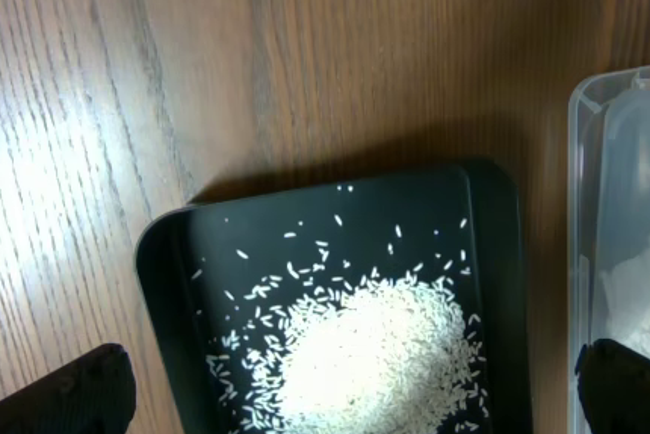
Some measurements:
Compared with the fingertips, the black tray at (420, 201) sits off to the side by 3.9 centimetres to the right.
Projected onto the approach axis, the distance from the fingertips to the black tray at (420, 201) comes to 17.9 centimetres.
